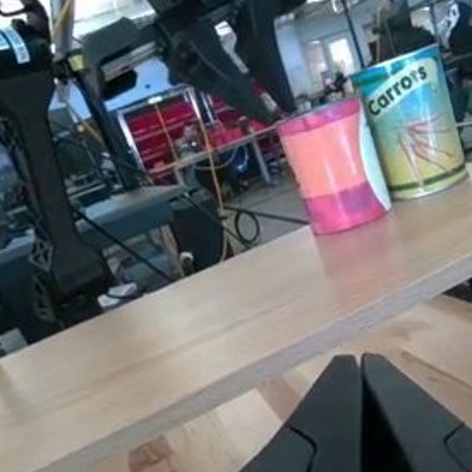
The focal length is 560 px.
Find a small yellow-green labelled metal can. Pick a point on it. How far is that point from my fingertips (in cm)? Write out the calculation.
Where the fingertips would meet: pixel (348, 381), depth ≈ 10.9 cm
Small yellow-green labelled metal can: pixel (400, 86), depth ≈ 40.3 cm
Forward = object depth − fingertip depth = 40.3 − 10.9 = 29.4 cm
Right of the fingertips ≈ 6.7 cm
Down from the fingertips ≈ -16.4 cm
Total distance = √(forward² + right² + down²) = √(29.4² + 6.7² + (-16.4)²) = 34.3 cm
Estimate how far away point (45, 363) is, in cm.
35.7
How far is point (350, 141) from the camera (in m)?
0.40
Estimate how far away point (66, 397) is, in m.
0.29
